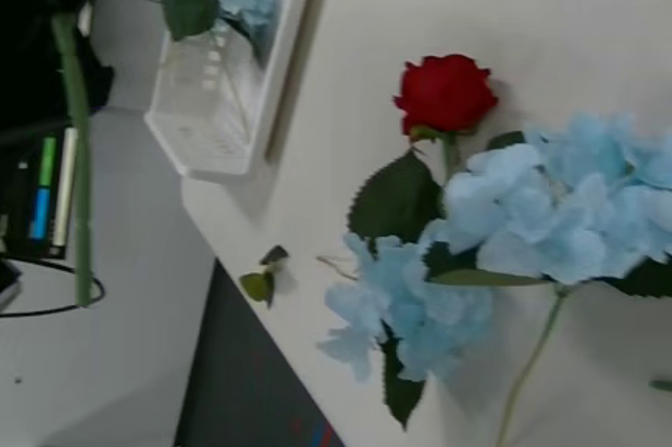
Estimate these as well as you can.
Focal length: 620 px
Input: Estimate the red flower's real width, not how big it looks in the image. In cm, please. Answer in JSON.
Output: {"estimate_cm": 7.6}
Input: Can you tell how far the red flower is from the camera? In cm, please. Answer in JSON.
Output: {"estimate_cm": 48.7}
